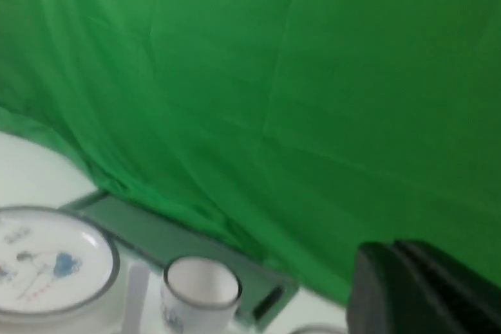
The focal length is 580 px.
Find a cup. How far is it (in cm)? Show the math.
Location: (201, 289)
Edges: (161, 304), (239, 304)
Span in pixels = 239 - 161 = 78 px
Physical span ≈ 7.2 cm
Depth = focal length × physical span / span in pixels = 580 × 7.2 / 78 = 53.5 cm
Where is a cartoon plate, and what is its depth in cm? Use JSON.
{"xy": [27, 259], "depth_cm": 64.2}
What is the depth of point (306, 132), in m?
0.671
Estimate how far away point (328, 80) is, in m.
0.644
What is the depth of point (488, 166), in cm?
57.2
